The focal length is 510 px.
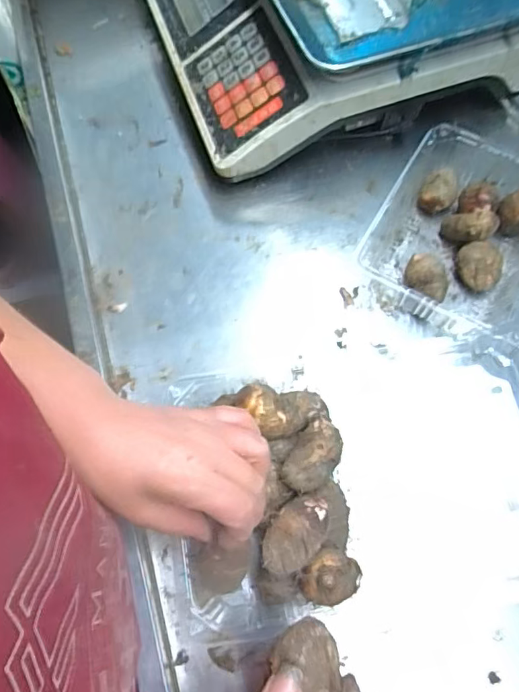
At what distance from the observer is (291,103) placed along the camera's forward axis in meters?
0.43

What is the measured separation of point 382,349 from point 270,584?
0.20 meters

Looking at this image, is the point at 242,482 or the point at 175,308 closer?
the point at 242,482

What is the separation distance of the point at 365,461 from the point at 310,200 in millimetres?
246

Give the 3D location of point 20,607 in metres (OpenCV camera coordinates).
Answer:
(-0.080, 0.087, 0.169)

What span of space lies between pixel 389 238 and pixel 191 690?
15.23 inches

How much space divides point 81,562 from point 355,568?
0.18 m

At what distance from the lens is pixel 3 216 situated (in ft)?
3.01

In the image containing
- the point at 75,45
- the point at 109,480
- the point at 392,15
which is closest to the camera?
the point at 109,480

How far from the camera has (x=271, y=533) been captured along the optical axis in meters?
0.32

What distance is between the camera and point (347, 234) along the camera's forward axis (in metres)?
0.47

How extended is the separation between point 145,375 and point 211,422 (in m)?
0.13

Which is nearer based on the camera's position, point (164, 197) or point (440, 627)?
point (440, 627)

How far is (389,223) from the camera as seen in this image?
18.59 inches

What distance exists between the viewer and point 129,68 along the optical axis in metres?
0.55

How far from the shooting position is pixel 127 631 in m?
0.27

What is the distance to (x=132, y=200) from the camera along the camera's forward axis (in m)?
0.48

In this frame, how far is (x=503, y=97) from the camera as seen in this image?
48.8 cm

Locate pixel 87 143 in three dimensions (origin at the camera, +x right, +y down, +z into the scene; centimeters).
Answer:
(-17.4, -20.6, 51.5)

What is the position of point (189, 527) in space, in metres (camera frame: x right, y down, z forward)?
(-0.043, 0.111, 0.309)

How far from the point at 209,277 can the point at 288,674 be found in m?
0.31

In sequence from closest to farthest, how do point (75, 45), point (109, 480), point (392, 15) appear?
point (109, 480) < point (392, 15) < point (75, 45)

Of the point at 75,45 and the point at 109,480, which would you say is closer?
the point at 109,480
